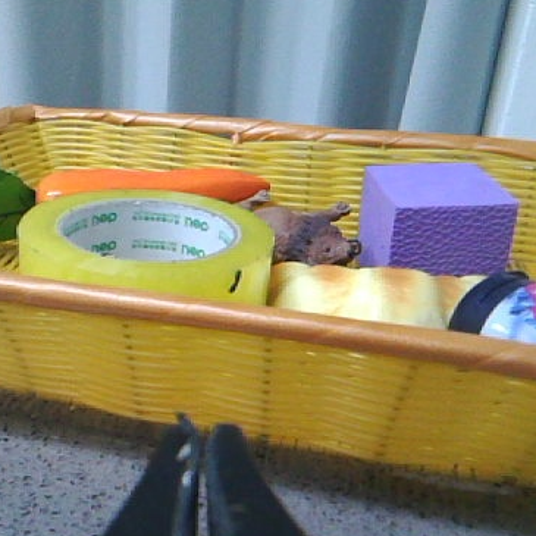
### Fingertips to the yellow basket located at <168, 341>: how far (centimetres)?
10.6 cm

### Side offset from my fingertips to the tape located at <147, 244> (centimetres)?
2.4 cm to the left

### how far is the tape located at <147, 244> in front of gripper along the direction its pointing
I need it in centimetres.
24.5 cm

